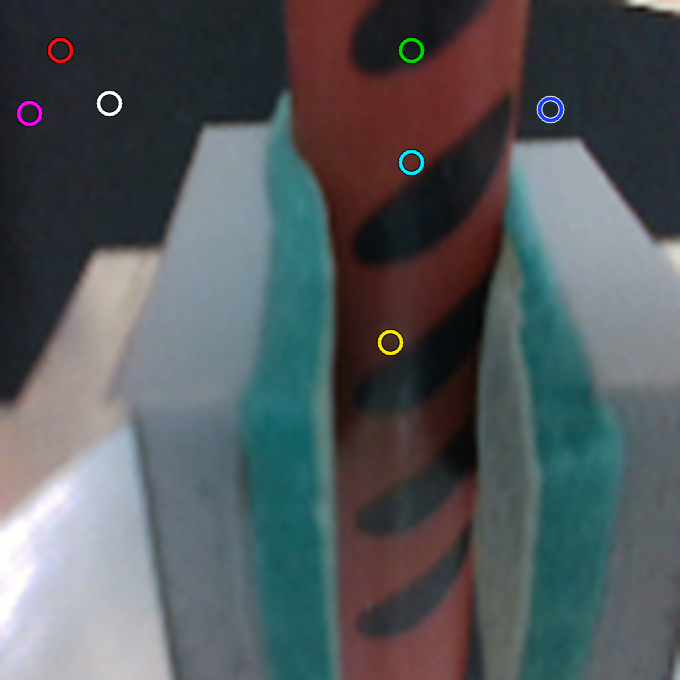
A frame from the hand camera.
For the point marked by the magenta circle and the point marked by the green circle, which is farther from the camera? point marked by the magenta circle
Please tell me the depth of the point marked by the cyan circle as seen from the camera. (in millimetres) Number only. 66
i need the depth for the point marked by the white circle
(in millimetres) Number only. 161
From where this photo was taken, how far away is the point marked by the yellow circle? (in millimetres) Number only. 73
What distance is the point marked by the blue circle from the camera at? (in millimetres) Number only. 165
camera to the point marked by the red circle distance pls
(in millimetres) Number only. 156
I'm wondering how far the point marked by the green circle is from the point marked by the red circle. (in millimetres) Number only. 123
